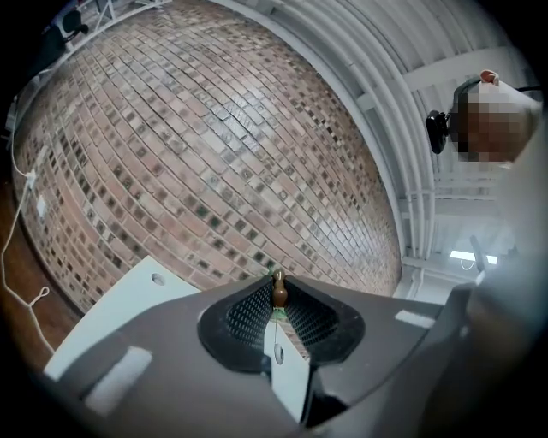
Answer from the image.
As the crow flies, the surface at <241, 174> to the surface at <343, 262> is 93.1 cm.
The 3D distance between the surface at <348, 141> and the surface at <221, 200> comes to 101.1 cm.
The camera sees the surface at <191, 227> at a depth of 46.2 cm.
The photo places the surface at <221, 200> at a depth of 50.7 cm.
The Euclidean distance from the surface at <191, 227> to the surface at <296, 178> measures 54.3 cm.
